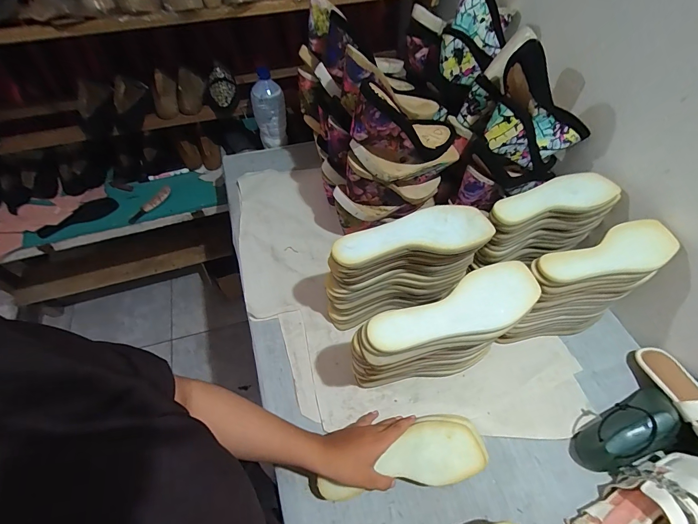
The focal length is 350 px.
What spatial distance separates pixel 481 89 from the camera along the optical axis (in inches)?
24.72

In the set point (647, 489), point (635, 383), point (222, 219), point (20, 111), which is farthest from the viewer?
point (222, 219)

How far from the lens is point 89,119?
2.661 feet

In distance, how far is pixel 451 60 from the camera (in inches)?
26.59

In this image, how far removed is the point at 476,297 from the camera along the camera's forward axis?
0.45 m

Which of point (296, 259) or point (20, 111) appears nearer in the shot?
point (296, 259)

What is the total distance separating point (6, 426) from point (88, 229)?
0.91 m

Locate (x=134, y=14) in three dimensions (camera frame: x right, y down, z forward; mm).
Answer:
(-398, -459, 641)

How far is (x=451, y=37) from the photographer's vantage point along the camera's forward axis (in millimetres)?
655

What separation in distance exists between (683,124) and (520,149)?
215 mm

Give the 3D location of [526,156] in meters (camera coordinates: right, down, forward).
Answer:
(0.328, -0.195, 0.641)

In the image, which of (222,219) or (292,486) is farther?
(222,219)

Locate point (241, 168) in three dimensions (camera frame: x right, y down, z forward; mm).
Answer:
(-273, -238, 880)

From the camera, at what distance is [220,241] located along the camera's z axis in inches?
53.99

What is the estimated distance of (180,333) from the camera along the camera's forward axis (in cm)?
140.3

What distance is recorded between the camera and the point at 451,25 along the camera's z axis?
2.136 ft

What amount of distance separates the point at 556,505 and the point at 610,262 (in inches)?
14.28

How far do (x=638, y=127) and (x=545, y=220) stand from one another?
0.20 meters

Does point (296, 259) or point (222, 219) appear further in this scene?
point (222, 219)

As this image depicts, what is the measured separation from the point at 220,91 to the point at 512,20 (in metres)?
0.71

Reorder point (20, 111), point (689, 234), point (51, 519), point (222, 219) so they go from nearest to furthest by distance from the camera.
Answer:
point (51, 519), point (689, 234), point (20, 111), point (222, 219)

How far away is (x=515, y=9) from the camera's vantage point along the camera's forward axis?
711mm

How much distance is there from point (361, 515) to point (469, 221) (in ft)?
1.48
